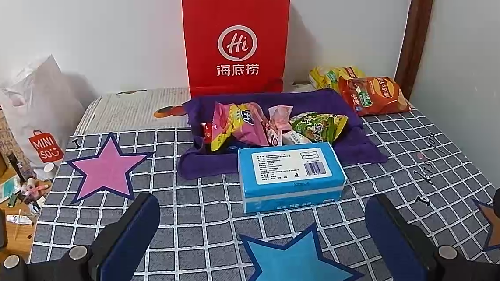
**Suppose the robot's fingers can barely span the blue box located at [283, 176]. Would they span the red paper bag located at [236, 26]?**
no

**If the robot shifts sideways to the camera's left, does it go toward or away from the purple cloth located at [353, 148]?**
away from

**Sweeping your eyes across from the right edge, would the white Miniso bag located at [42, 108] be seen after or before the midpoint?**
after

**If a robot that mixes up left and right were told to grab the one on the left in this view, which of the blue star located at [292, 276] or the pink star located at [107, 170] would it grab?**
the blue star

